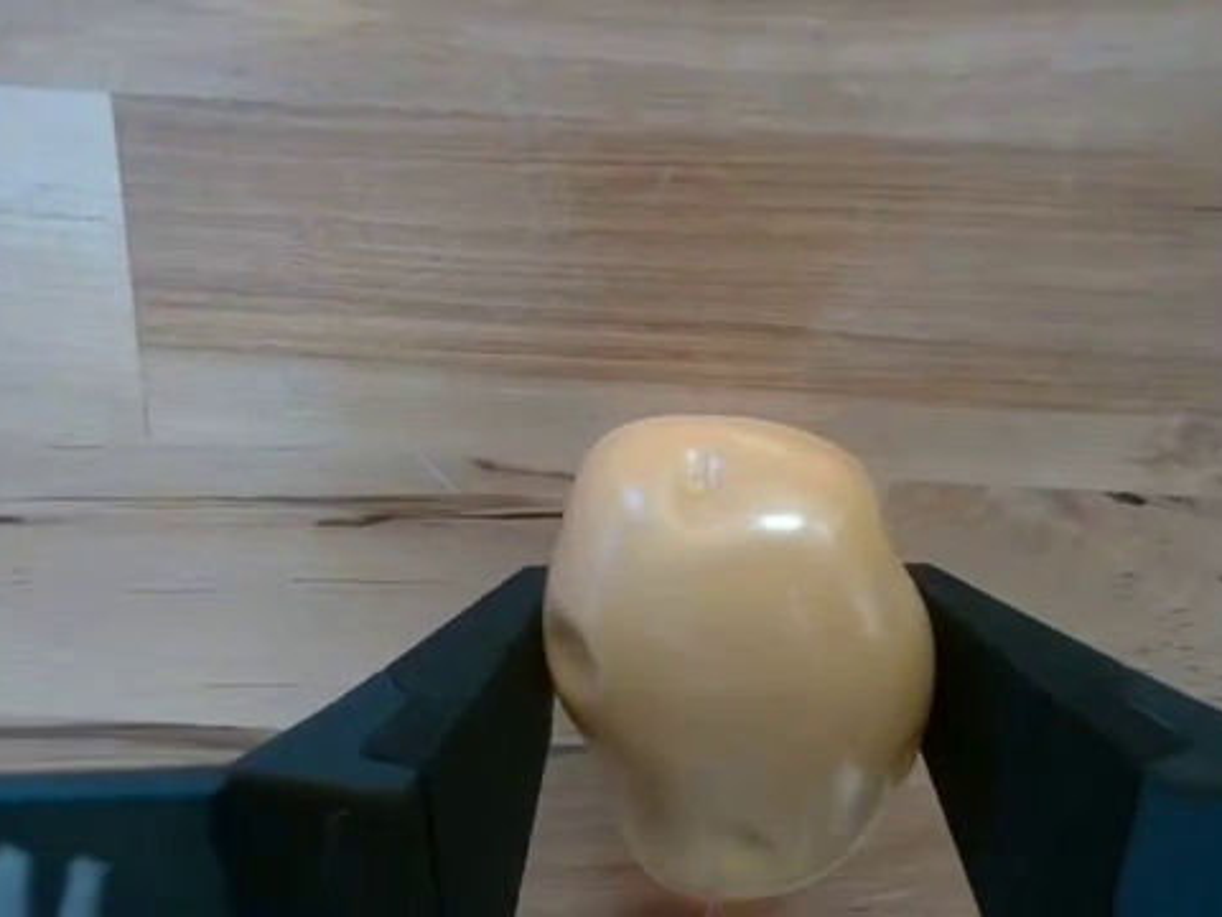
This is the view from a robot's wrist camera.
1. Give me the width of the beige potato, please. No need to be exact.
4 cm or so.
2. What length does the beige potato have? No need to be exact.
Roughly 5 cm.
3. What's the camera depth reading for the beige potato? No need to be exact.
Its depth is about 8 cm.
